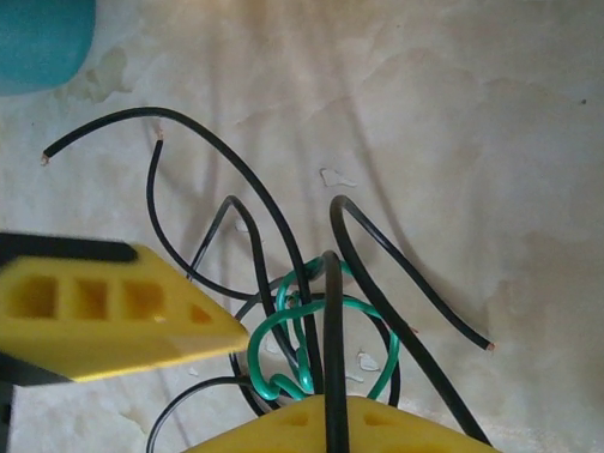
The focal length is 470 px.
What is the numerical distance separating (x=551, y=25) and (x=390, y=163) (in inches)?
2.56

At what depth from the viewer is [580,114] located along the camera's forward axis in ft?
0.437

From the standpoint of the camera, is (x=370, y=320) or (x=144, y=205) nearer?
(x=370, y=320)

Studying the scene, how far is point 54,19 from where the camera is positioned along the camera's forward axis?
245 millimetres

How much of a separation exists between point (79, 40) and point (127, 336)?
211 mm

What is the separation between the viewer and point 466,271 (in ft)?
0.506

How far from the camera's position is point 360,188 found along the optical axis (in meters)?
0.177

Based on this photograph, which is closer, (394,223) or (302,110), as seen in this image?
(394,223)

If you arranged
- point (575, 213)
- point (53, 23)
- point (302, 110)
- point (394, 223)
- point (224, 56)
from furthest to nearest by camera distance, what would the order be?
point (53, 23), point (224, 56), point (302, 110), point (394, 223), point (575, 213)

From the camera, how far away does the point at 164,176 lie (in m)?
0.243

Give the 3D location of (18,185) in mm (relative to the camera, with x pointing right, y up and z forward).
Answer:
(-195, 28, 335)

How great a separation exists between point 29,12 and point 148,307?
18.9 centimetres

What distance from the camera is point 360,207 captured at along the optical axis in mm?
177

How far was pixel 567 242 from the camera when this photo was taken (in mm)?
136

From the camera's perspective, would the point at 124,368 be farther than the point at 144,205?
No

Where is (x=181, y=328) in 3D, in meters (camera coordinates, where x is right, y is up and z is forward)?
(-0.030, -0.026, 0.119)

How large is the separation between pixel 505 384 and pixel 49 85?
0.281 meters

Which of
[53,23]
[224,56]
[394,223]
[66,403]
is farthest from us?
[66,403]

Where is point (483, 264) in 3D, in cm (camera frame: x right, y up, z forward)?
(5.9, -1.2, 15.1)

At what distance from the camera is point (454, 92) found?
155 millimetres

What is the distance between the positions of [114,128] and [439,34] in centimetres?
18.5

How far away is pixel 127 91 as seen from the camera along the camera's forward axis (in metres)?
0.259

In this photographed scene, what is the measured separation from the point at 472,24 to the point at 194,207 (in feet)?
0.475
